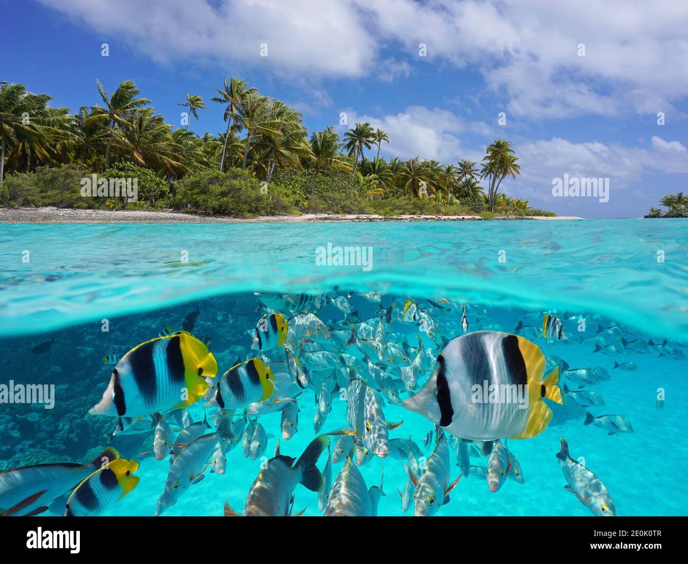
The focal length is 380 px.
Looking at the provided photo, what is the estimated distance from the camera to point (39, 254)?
8.74m

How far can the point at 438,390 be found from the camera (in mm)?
1735

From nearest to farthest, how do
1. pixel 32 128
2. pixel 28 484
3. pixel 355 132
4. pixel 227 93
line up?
pixel 28 484
pixel 32 128
pixel 227 93
pixel 355 132

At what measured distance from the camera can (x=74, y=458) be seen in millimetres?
6668

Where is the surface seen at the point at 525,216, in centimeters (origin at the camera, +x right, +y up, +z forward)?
(2842, 1026, 5866)

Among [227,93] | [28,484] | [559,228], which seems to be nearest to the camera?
[28,484]

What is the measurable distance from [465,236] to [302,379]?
36.6ft

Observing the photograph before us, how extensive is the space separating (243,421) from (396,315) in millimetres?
2859

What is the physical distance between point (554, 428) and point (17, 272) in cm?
1192

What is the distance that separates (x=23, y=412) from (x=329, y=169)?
43340 mm

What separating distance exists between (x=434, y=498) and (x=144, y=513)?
4.96 metres

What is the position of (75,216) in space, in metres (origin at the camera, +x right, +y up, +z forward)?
(-15.01, 3.68, 21.02)

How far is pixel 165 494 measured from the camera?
2.97 metres

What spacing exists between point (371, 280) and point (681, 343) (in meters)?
7.85

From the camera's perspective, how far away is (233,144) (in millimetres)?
44000

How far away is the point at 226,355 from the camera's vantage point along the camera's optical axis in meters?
10.2

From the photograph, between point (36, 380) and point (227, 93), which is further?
point (227, 93)

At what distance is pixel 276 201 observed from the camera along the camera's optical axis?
32969 mm

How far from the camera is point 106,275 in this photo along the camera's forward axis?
7355 millimetres

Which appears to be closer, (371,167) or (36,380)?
(36,380)

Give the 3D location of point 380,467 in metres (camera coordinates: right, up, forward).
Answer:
(0.66, -3.35, 6.78)

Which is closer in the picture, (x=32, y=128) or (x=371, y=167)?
(x=32, y=128)

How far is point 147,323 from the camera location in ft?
39.1
